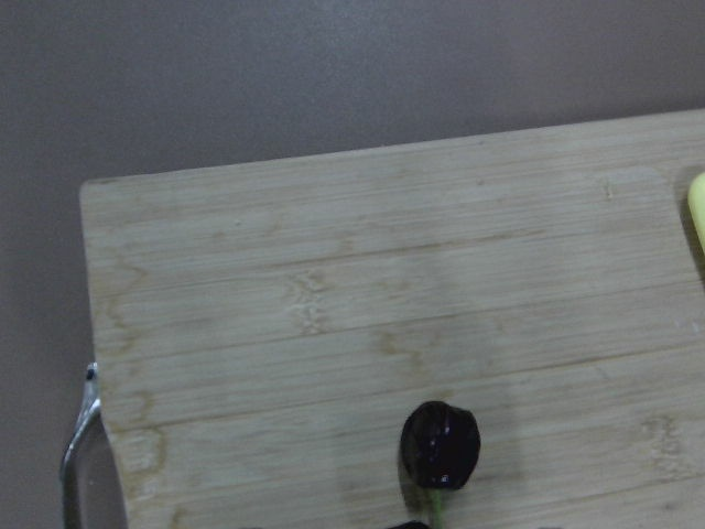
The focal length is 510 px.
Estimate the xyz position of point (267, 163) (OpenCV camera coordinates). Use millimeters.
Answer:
(-31, -36, 183)

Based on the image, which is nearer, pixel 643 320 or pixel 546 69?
pixel 643 320

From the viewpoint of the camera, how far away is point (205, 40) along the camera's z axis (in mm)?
202

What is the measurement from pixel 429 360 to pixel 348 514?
5.7 cm

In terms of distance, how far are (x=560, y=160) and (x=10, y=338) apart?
0.211m

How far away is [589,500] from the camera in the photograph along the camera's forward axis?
0.174m

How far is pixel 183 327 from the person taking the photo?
17.4 centimetres

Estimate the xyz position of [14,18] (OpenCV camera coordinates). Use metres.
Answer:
(-0.133, -0.096, 0.198)

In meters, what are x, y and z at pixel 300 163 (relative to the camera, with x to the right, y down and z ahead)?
(-0.019, -0.036, 0.183)

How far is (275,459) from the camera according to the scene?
0.170m

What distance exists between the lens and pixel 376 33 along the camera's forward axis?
206 mm

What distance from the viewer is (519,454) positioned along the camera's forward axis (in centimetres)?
17.5

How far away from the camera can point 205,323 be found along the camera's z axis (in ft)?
0.572

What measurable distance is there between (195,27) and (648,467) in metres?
0.235

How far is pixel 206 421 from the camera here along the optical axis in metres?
0.171

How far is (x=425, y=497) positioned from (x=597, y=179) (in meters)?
0.129

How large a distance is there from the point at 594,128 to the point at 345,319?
117 mm

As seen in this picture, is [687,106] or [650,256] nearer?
[650,256]

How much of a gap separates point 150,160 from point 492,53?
0.143m

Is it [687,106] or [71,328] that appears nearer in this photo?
[71,328]

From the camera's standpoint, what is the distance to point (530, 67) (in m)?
0.208
